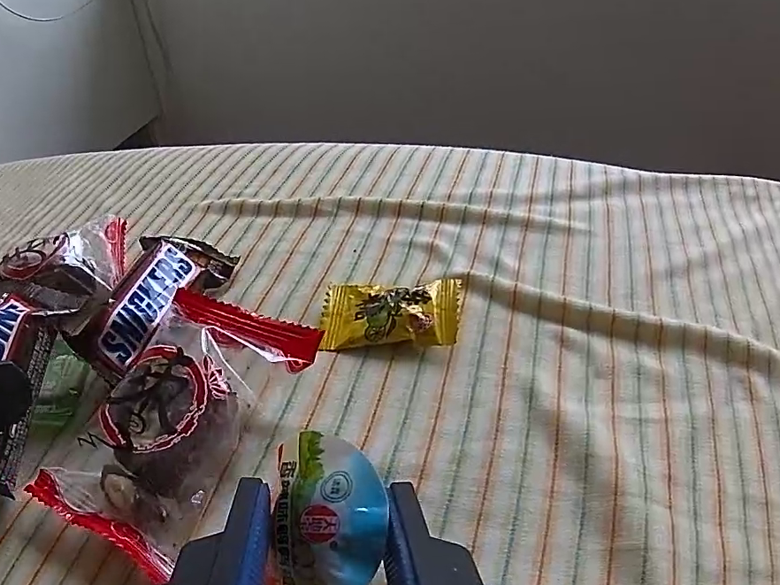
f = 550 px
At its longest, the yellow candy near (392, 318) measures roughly 49 mm.
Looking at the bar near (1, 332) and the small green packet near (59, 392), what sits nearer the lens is the bar.
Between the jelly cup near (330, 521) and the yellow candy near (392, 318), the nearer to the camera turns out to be the jelly cup.
